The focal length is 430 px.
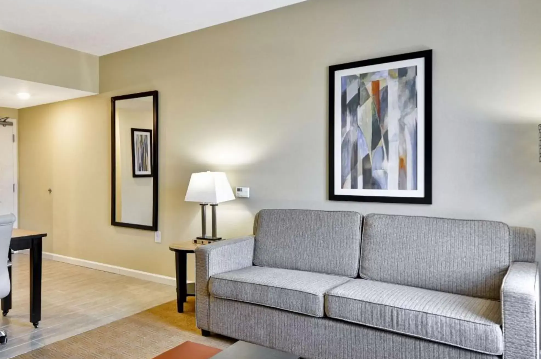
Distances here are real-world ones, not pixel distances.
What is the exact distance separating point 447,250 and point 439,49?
4.35ft

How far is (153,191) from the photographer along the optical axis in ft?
14.6

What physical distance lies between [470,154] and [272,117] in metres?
1.55

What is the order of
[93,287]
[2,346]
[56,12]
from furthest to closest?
[93,287], [56,12], [2,346]

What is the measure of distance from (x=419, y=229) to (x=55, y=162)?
4.61 metres

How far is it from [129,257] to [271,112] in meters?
2.37

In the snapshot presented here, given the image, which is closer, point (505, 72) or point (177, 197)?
point (505, 72)

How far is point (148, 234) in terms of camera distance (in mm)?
4512

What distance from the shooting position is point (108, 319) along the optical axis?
10.8ft

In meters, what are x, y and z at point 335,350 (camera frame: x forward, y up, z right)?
(2.47, -0.96, 0.36)

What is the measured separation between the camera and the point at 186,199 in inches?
144

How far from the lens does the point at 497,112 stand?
2.81 meters

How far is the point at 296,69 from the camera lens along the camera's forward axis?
355cm

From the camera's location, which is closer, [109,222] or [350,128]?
[350,128]

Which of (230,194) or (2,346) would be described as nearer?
(2,346)

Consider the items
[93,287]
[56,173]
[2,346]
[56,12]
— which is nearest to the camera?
[2,346]

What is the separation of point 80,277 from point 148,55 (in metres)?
2.54

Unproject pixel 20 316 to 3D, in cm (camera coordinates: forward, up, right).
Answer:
(334, -111, -203)

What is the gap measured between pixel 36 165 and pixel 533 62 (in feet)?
18.5

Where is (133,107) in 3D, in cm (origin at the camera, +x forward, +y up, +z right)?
(459, 79, -151)

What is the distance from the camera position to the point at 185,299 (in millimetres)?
3628

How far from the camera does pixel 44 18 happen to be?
366cm

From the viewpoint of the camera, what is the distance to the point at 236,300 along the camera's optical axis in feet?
9.24
